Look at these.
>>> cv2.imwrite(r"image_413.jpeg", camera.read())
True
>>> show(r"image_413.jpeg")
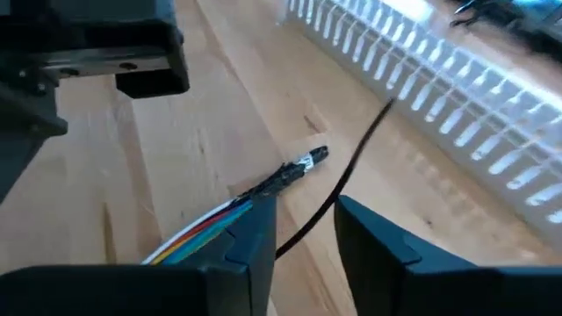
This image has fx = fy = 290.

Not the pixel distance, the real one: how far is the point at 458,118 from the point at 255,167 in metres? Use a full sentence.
The actual distance between the point at 458,118 and the point at 255,167 is close to 0.145 metres.
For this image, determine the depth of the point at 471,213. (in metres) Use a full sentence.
The point at 471,213 appears at a camera distance of 0.188 metres.
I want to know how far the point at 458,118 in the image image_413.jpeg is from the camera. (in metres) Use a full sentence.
Along the camera's viewing axis, the point at 458,118 in the image image_413.jpeg is 0.197 metres out.
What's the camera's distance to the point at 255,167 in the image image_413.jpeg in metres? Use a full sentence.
The point at 255,167 in the image image_413.jpeg has a depth from the camera of 0.191 metres.
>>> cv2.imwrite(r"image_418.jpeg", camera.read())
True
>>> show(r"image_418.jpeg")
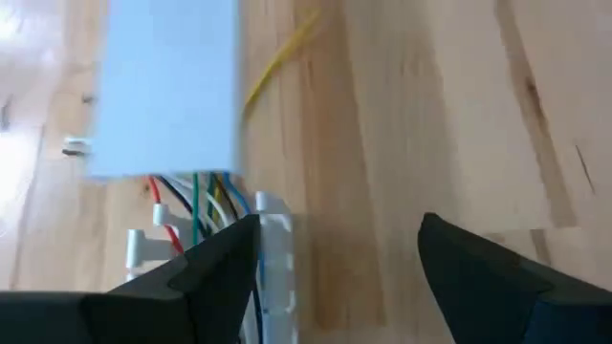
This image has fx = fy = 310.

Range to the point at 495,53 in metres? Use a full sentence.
Measured from the camera, the point at 495,53 is 0.170 metres away.
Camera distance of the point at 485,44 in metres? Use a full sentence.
Looking through the camera, the point at 485,44 is about 0.172 metres away.
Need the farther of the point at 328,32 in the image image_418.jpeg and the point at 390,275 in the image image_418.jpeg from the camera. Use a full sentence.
Comparing the point at 328,32 in the image image_418.jpeg with the point at 390,275 in the image image_418.jpeg, the object at greater depth is the point at 328,32 in the image image_418.jpeg.
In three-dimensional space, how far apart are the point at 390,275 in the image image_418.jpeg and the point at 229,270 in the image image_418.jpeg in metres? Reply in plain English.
Straight-line distance, the point at 390,275 in the image image_418.jpeg to the point at 229,270 in the image image_418.jpeg: 0.088 metres.
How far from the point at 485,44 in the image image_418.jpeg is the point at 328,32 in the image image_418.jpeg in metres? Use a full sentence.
The estimated distance from the point at 485,44 in the image image_418.jpeg to the point at 328,32 in the image image_418.jpeg is 0.089 metres.
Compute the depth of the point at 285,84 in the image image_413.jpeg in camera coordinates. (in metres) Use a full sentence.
Seen from the camera, the point at 285,84 in the image image_413.jpeg lies at a depth of 0.246 metres.
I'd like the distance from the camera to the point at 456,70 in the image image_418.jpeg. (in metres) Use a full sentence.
The z-distance from the camera to the point at 456,70 in the image image_418.jpeg is 0.168 metres.
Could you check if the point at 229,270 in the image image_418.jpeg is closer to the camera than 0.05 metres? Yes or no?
No.
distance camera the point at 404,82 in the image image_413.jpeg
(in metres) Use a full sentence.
In camera coordinates, the point at 404,82 in the image image_413.jpeg has a depth of 0.221 metres.
